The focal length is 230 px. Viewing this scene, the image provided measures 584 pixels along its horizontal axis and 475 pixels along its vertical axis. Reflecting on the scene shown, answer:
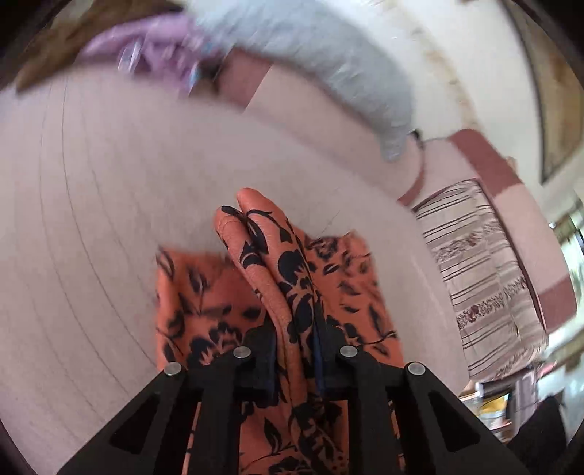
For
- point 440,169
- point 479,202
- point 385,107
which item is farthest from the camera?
point 440,169

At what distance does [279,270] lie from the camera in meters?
0.11

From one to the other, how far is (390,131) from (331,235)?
39.9cm

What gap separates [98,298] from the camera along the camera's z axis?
0.13 meters

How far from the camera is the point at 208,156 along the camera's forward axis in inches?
11.27

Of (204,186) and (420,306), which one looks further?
(420,306)

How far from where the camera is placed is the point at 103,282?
0.14 m

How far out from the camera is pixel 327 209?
0.41m

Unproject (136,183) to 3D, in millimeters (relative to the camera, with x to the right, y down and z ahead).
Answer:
(-168, -73, 197)

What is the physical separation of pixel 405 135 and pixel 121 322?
2.418 feet

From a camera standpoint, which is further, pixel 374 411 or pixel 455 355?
pixel 455 355

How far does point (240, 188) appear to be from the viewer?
296 millimetres

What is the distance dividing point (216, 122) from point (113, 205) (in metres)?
0.25

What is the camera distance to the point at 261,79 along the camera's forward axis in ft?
1.34

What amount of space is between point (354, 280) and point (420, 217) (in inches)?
28.88

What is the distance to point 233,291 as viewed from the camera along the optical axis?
173 mm

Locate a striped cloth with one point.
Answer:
[485,278]

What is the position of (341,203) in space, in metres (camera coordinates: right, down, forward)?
(0.108, -0.098, 0.459)
